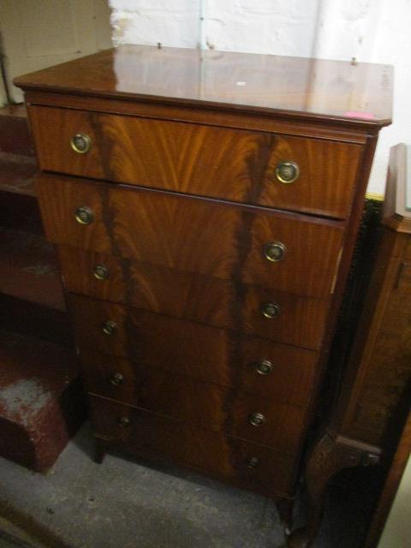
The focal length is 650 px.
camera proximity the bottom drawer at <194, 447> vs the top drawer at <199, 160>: the top drawer
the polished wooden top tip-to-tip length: 83 cm
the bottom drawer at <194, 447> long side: 62 cm
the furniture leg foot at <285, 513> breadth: 4 cm
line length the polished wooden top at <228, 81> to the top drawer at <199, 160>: 22 cm
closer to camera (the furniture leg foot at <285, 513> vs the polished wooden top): the polished wooden top
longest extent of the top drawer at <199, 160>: 67 cm
